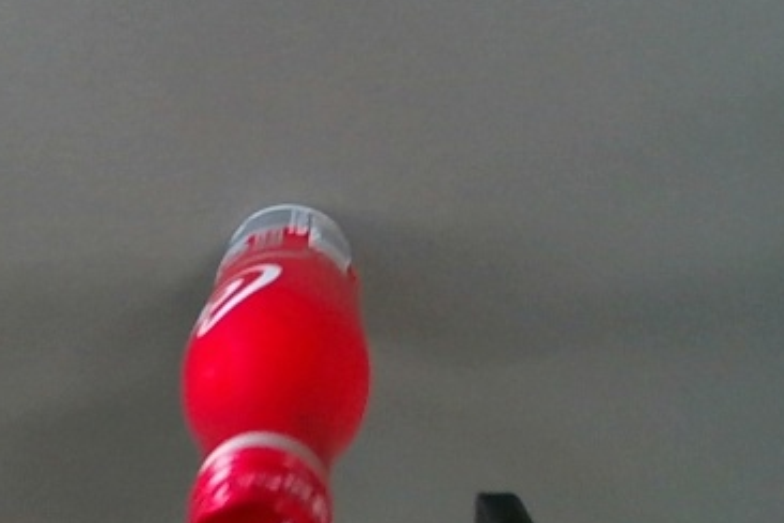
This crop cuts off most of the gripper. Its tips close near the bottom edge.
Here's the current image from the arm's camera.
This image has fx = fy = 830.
How far should you strafe to line up with the bottle? Measure in cm.
1.0 centimetres right
By how much should the gripper move forward to bring its tips level with the bottle? Measure in cm.
approximately 4.2 centimetres
Teleop check: in the wrist view, should I jog up or down to line up with the bottle, and how far? Measure in cm.
1.6 centimetres up
